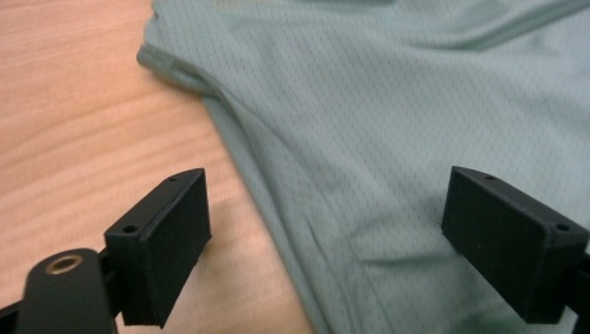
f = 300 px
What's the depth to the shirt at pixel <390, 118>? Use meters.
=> 0.123 m or so.
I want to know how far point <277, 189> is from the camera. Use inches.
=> It's 4.2 in away.
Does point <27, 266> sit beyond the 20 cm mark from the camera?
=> No
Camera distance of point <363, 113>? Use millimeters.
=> Approximately 123 mm.
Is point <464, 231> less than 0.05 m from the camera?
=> No
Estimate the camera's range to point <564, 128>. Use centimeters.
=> It's 12.2 cm away.
